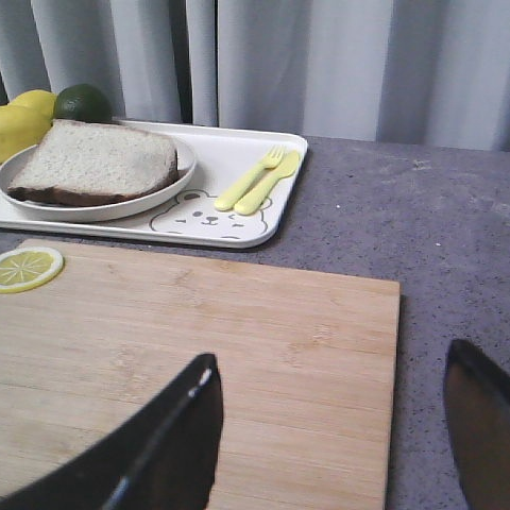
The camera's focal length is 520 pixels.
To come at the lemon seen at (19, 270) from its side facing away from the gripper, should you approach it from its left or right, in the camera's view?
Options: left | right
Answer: left
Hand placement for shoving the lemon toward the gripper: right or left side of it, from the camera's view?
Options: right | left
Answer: left
